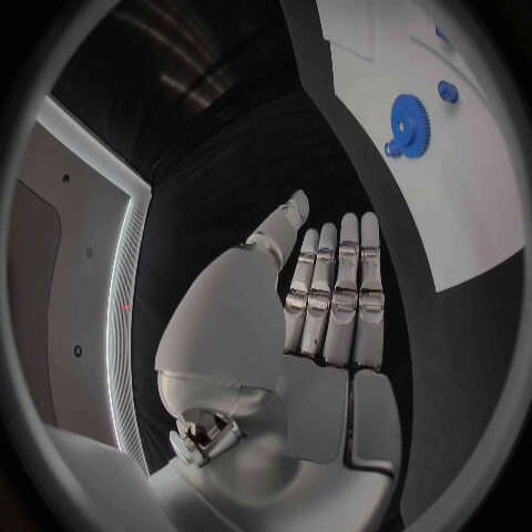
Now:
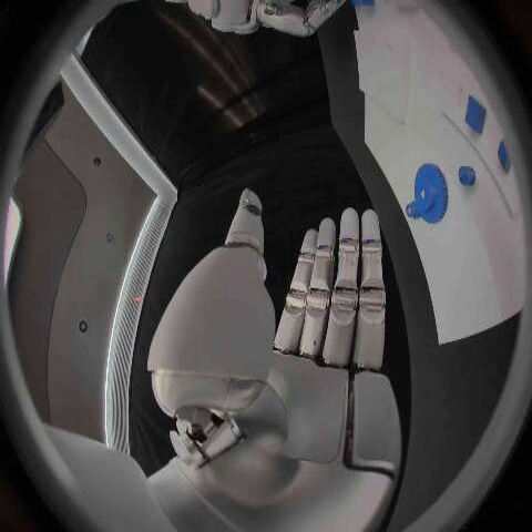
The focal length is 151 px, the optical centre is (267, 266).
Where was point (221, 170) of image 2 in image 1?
[192, 155]
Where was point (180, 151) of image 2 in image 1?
[148, 145]
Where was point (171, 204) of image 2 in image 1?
[146, 202]
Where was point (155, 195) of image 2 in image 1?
[129, 197]
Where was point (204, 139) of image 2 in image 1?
[171, 127]
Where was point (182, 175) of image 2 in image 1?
[153, 170]
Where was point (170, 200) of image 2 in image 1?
[144, 198]
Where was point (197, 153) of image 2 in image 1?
[166, 143]
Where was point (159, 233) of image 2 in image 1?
[138, 234]
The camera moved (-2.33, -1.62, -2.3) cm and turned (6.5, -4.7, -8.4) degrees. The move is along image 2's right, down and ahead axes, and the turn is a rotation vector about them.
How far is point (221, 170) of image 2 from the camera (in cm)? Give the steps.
In image 1: (192, 155)
Lens distortion: too large to triangulate
Depth ≈ 129.3 cm
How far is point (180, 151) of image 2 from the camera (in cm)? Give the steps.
In image 1: (148, 145)
Lens distortion: too large to triangulate
Depth ≈ 119.8 cm
